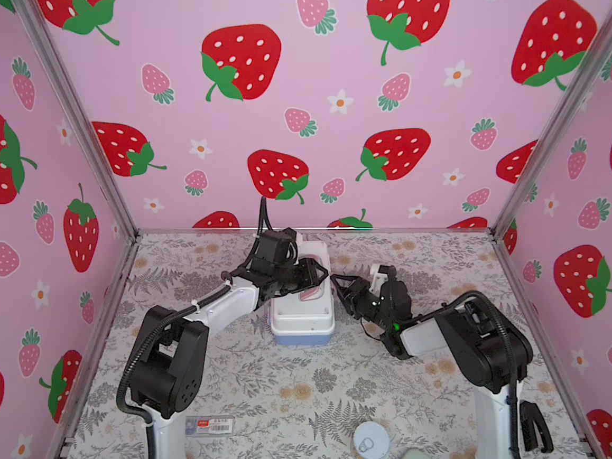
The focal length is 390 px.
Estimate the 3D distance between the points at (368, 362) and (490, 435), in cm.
35.7
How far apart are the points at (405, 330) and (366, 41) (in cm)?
63.3
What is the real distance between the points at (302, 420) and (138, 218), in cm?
81.4
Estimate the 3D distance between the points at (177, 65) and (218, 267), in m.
0.534
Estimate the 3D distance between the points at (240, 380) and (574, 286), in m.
0.837
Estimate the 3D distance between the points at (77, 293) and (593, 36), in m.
1.351
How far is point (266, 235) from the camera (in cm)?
76.0
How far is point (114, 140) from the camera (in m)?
1.024
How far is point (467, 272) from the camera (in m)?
1.138
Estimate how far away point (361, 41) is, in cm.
85.0
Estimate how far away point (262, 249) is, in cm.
76.4
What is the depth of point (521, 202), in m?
1.158
